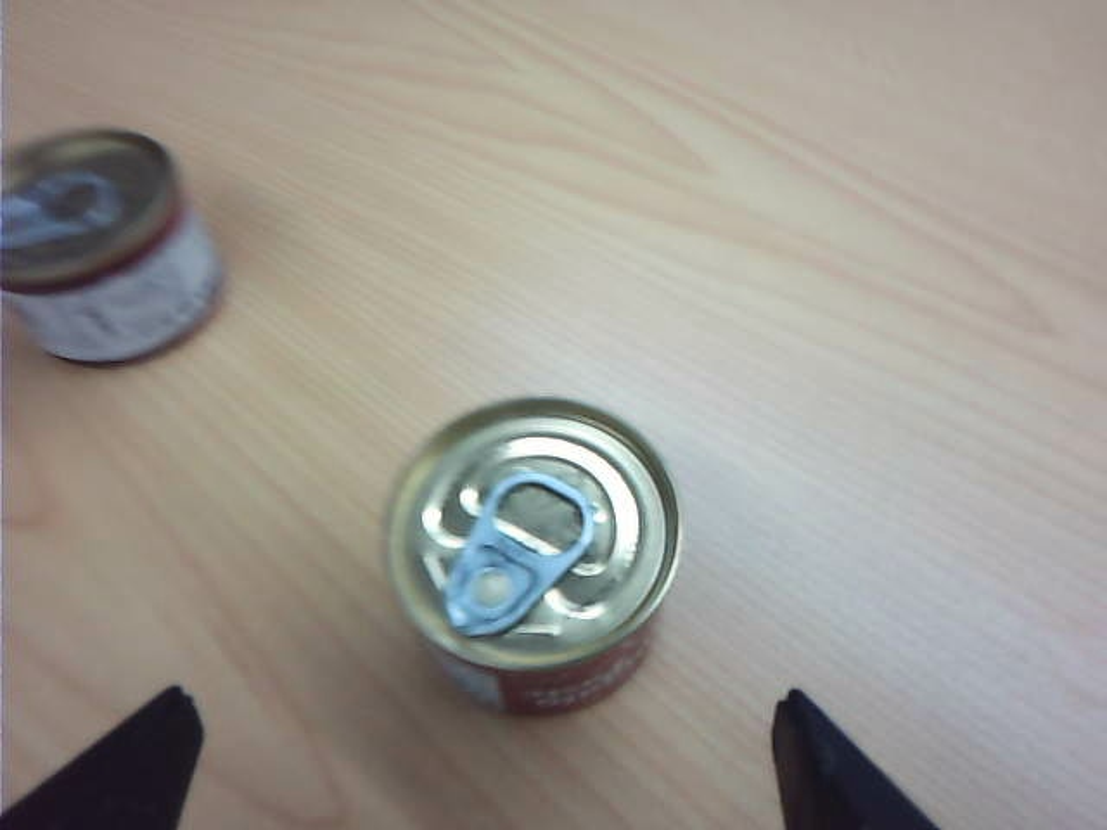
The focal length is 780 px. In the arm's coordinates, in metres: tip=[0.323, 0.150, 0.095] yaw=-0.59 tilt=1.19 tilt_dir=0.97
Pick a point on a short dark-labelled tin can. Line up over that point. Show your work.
Short dark-labelled tin can: pixel (537, 517)
Spot straight below the gripper: (508, 823)
Error right in the picture: about 0.003 m
Error up in the picture: about 0.045 m
Picture right, in the arm's axes = (cos(yaw), sin(yaw)) = (cos(-0.59), sin(-0.59)) = (0.831, -0.556)
Picture up, in the arm's axes = (-sin(yaw), cos(yaw)) = (0.556, 0.831)
Move = error right * picture right + error up * picture up = 0.003 * (0.831, -0.556) + 0.045 * (0.556, 0.831) = (0.028, 0.036) m
Goal = tip + move = (0.323, 0.150) + (0.028, 0.036) = (0.351, 0.186) m
Distance to move = sqrt(0.028^2 + 0.036^2) = 0.046 m
Already lined up (within 0.02 m)? 0.046 >= 0.02, so no
